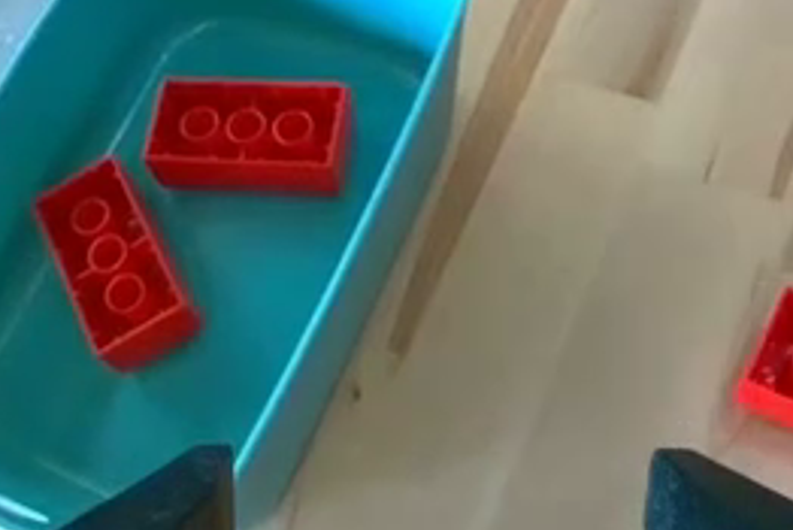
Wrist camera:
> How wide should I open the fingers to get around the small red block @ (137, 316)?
Roughly 3.2 centimeters.
